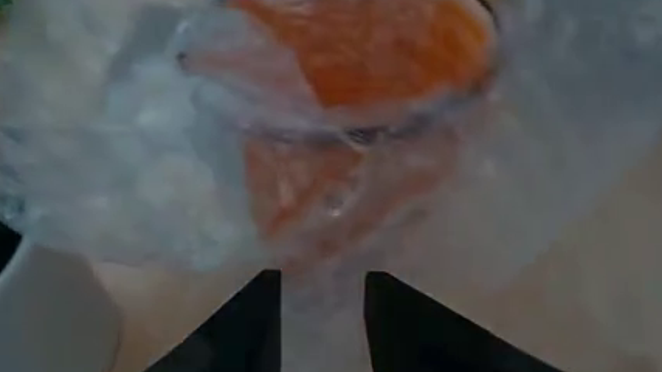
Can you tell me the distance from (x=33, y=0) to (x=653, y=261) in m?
0.469

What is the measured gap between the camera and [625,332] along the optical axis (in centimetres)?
19.3

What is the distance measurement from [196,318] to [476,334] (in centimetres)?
14.9

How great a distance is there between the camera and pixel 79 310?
0.532 feet

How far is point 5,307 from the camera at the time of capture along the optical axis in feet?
0.428

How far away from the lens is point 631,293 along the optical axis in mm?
204

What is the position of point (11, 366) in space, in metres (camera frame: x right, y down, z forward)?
(-0.096, 0.055, 0.139)

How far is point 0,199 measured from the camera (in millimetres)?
144

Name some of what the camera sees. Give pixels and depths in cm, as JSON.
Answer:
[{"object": "white pot", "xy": [34, 327], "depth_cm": 14.2}]

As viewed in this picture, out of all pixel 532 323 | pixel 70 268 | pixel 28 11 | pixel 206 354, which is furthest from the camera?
pixel 28 11

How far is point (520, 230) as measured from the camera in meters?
0.225

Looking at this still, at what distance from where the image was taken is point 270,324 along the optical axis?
0.256 ft

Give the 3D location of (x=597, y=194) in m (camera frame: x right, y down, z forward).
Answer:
(0.118, 0.004, 0.238)

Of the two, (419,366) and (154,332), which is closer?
(419,366)

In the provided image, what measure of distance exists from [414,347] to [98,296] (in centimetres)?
14.5

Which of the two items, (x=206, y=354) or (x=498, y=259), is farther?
(x=498, y=259)

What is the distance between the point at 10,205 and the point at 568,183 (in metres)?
0.227

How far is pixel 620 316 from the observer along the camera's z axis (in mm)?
198
